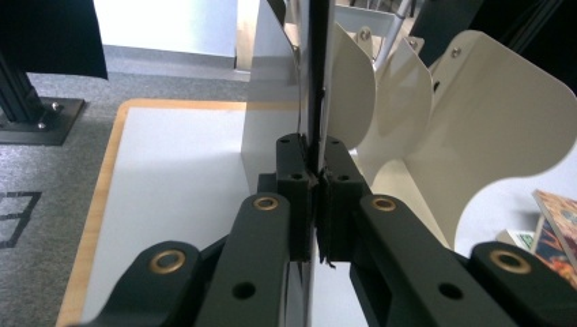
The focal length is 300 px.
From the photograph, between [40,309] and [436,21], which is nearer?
[40,309]

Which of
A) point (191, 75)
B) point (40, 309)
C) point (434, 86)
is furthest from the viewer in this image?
point (191, 75)

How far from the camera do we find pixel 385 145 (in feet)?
1.08

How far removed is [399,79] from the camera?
0.28 m

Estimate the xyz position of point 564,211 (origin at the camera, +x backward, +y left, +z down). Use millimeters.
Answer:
(-328, -309, 54)

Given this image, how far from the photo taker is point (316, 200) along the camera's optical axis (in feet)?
0.30

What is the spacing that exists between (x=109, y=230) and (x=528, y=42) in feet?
5.65

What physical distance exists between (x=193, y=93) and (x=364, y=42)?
137.1cm

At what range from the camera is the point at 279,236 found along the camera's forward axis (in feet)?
0.21

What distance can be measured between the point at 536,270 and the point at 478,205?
357 millimetres

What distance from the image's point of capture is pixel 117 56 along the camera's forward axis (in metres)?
1.57

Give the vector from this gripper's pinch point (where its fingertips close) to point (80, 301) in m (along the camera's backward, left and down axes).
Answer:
(-0.105, 0.163, 0.100)

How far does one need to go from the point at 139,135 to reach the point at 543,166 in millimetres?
381

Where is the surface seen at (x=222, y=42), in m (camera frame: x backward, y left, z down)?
(-1.631, 0.363, -0.667)

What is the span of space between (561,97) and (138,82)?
64.30 inches

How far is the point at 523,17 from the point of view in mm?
1332

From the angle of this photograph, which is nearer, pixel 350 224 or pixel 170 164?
pixel 350 224

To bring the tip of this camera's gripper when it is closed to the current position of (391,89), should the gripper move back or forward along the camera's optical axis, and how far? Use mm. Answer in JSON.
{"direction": "forward", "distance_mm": 184}

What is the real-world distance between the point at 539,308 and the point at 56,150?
139.1 cm

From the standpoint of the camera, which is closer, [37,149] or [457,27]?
[37,149]

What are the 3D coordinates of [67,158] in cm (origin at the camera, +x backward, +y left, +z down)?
(-108.1, 81.5, -1.7)

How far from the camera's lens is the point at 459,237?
0.32 m

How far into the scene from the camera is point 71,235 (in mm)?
893

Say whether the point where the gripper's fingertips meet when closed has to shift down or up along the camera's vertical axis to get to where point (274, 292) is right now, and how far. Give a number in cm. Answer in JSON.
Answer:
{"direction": "down", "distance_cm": 2.0}

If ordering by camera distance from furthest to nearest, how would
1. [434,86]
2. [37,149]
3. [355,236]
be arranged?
[37,149]
[434,86]
[355,236]

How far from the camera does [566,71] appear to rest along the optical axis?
49.29 inches

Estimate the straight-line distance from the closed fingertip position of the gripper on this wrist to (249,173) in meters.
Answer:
0.19
